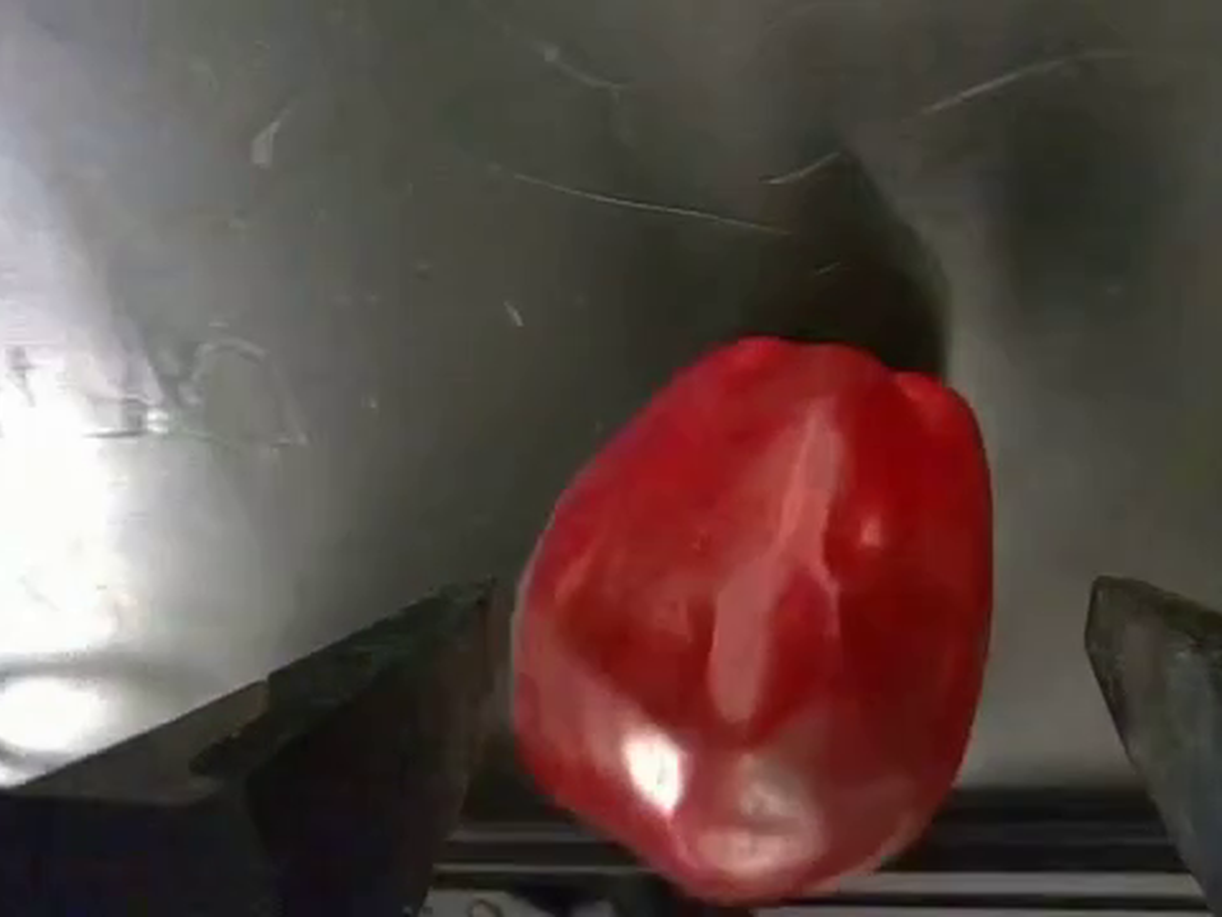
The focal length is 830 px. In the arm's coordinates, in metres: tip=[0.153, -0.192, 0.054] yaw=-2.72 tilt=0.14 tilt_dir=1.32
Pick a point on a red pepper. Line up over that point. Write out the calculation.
Red pepper: at (757, 648)
Spot straight below the gripper: (801, 610)
Error right in the picture ≈ -0.005 m
Error up in the picture ≈ 0.000 m
Picture right, in the arm's axes = (cos(yaw), sin(yaw)) = (cos(-2.72), sin(-2.72)) = (-0.912, -0.409)
Picture up, in the arm's axes = (-sin(yaw), cos(yaw)) = (0.409, -0.912)
Move = error right × picture right + error up × picture up = -0.005 × (-0.912, -0.409) + 0.000 × (0.409, -0.912) = (0.005, 0.002) m
Goal = tip + move = (0.153, -0.192) + (0.005, 0.002) = (0.158, -0.190) m
Distance to move = √(0.005² + 0.002²) = 0.005 m
Already lined up (within 0.02 m)? 0.005 < 0.02, so yes
